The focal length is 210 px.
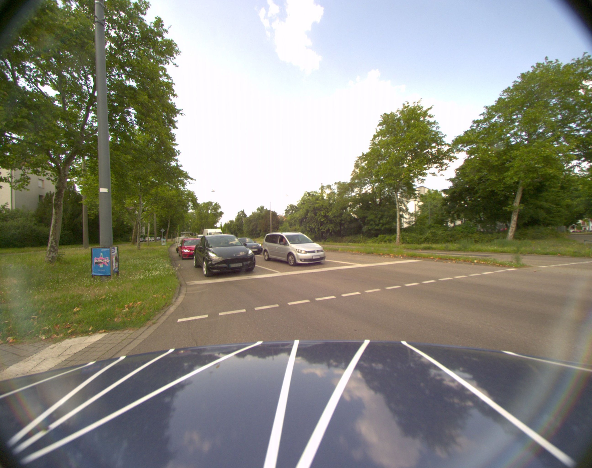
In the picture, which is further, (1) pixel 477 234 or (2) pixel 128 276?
(1) pixel 477 234

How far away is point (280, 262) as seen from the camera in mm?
10615

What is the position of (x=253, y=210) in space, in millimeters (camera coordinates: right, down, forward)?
(-15750, -9231, 75606)

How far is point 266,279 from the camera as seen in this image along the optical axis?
7.79 metres

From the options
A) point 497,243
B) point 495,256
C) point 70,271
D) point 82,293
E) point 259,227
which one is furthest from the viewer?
point 259,227

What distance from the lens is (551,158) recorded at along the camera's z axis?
13.0m

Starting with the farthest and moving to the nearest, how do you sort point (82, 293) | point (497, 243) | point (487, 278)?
point (497, 243) > point (487, 278) > point (82, 293)

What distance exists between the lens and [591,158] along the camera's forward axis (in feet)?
50.7

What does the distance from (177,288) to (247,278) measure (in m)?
2.41

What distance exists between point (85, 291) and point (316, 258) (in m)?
7.73

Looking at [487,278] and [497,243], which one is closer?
[487,278]

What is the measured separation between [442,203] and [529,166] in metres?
14.2

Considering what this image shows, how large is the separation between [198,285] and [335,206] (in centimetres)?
2512

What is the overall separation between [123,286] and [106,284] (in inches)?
24.2

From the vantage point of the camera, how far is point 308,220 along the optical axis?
109 feet

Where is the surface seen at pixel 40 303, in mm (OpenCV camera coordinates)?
(-6049, 1575, 4902)

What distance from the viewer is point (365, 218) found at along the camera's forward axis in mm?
33341

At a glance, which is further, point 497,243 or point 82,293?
point 497,243

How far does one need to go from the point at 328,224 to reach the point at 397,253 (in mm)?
19856

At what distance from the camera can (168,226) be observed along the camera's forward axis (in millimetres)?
54964

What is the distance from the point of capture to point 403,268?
9.15m

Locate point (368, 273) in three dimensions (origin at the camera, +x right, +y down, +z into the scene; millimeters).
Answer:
(2814, 1465, 8144)

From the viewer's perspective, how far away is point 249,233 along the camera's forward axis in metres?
77.1
